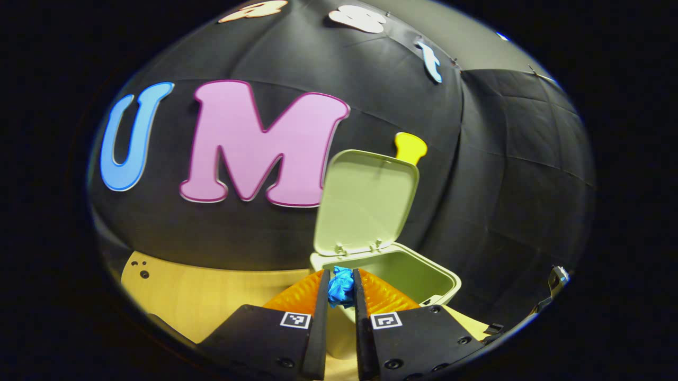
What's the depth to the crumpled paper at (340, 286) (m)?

about 0.119 meters

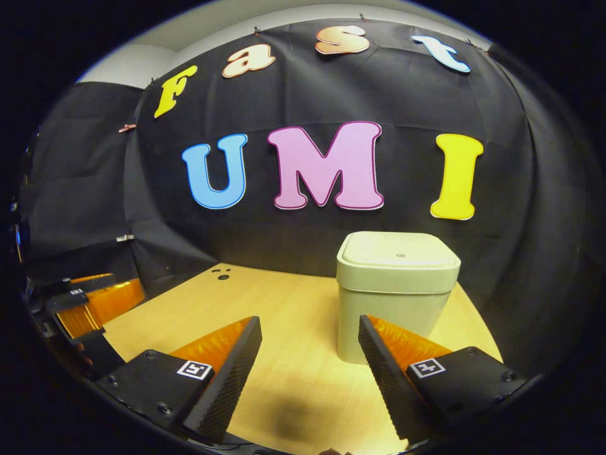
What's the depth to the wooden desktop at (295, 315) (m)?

about 0.550 meters

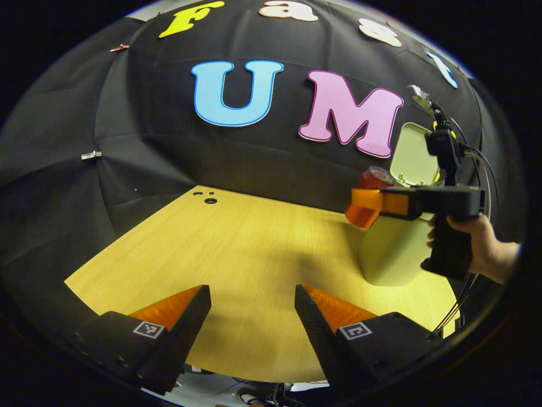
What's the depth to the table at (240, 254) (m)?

about 0.465 meters

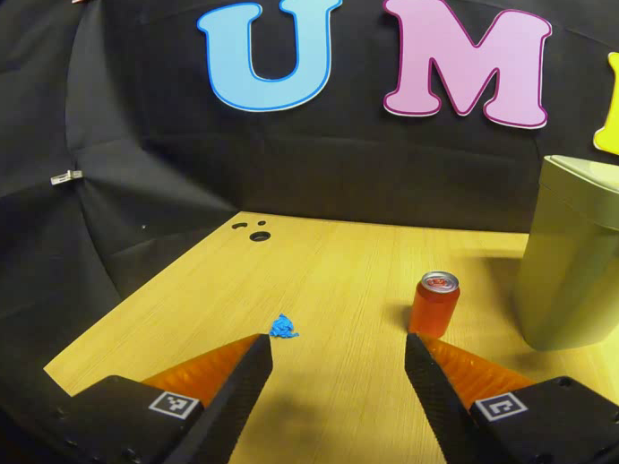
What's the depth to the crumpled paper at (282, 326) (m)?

about 0.418 meters

